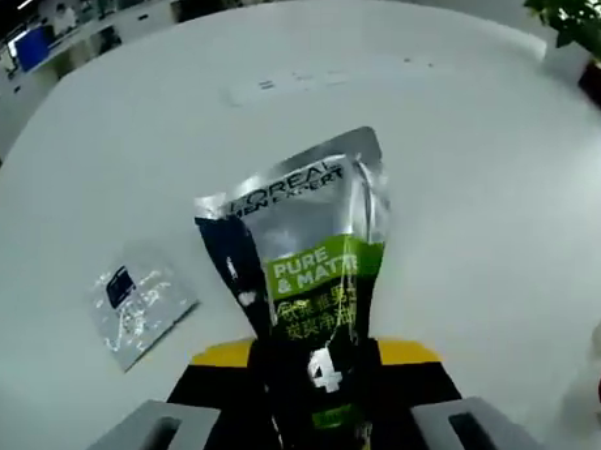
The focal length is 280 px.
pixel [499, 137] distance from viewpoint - 21.5 cm
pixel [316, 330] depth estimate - 10.0 cm
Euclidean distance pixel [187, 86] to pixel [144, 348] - 28.8 cm
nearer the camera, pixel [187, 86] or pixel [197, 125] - pixel [197, 125]
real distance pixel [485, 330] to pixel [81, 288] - 25.0 cm
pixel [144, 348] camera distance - 12.1 cm
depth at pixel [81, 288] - 14.0 cm
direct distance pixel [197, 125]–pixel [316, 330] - 20.9 cm
